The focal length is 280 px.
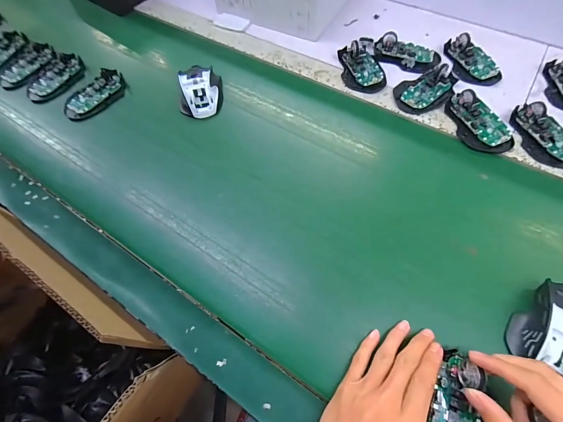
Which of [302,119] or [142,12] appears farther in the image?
[142,12]

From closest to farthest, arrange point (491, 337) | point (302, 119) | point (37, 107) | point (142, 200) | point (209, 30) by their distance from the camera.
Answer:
point (491, 337), point (142, 200), point (302, 119), point (37, 107), point (209, 30)

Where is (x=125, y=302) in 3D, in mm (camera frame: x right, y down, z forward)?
(-184, 108, 331)

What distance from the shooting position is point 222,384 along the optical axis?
0.299 m

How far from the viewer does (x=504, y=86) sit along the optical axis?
1.556 feet

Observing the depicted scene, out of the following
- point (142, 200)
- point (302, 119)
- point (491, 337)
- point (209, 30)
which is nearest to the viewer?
point (491, 337)

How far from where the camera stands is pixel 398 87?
0.480 m

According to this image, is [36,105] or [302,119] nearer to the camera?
[302,119]

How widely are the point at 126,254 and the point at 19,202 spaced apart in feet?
0.635

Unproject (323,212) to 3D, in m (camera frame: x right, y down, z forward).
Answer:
(0.058, 0.003, 0.391)

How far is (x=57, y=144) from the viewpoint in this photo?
464 millimetres

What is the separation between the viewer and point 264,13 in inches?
22.02

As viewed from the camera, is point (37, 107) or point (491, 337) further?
point (37, 107)

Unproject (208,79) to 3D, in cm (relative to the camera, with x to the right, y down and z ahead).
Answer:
(-12.1, -21.7, 46.7)

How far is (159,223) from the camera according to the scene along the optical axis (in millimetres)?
388

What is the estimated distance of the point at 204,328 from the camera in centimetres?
32.5

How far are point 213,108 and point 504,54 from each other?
52.5 centimetres

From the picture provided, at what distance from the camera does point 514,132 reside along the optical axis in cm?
42.4

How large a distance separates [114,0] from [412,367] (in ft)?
2.784

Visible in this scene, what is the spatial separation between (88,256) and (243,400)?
0.849 ft

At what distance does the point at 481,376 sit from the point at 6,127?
768 mm

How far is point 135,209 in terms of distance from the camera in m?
0.401

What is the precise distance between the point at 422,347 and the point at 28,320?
70.3 centimetres
